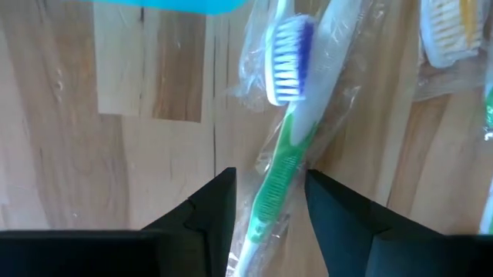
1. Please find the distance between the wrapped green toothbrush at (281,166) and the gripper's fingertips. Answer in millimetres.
Measured at the fingertips, my distance to the wrapped green toothbrush at (281,166) is 10 mm.
